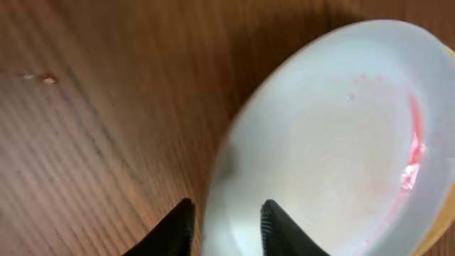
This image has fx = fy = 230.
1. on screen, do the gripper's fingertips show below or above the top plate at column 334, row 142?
In the 2D image, the gripper's fingertips are below the top plate at column 334, row 142.
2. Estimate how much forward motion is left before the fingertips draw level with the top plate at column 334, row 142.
7.5 centimeters ahead.
